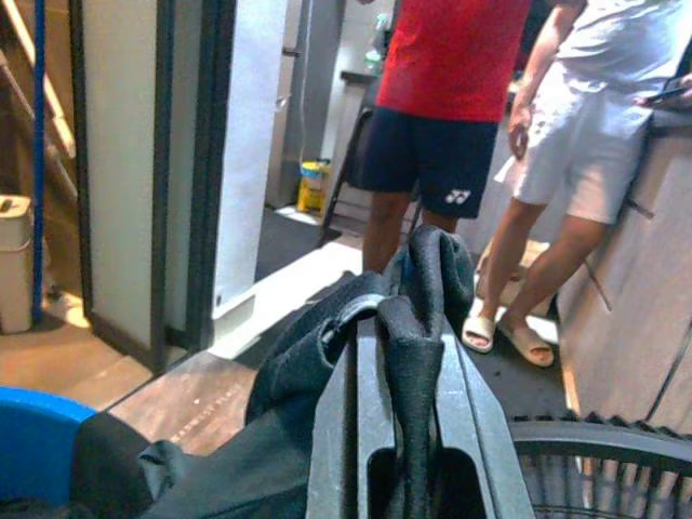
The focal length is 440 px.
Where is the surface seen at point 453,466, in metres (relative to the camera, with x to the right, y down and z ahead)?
(0.017, 0.033, 0.068)

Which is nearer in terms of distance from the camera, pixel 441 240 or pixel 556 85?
pixel 441 240

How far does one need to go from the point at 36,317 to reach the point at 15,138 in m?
0.477

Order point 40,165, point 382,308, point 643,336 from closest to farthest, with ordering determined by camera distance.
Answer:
point 382,308 → point 643,336 → point 40,165

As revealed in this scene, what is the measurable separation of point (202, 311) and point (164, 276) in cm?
17.0

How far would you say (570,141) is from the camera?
125.1cm

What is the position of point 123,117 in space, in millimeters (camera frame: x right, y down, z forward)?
(-469, -291, 913)

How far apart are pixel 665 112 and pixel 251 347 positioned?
4.015 ft

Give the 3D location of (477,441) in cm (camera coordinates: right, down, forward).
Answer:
(2.1, 2.9, 6.9)

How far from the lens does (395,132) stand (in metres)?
1.115

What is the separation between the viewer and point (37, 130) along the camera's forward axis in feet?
3.438

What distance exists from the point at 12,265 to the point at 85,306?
0.188 metres

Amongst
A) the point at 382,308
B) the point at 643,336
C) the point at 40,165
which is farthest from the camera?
the point at 40,165

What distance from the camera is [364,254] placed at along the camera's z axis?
1278 millimetres

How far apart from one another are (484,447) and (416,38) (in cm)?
111.6

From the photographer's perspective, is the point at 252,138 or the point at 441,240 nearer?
the point at 441,240

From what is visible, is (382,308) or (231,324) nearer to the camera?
(382,308)

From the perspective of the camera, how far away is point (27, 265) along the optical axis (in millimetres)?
1091

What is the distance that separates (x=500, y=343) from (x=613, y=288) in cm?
42.7

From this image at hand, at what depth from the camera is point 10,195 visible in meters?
1.167

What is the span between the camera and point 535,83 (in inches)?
45.41

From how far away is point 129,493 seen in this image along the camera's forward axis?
0.775 feet

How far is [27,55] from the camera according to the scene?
3.482 feet
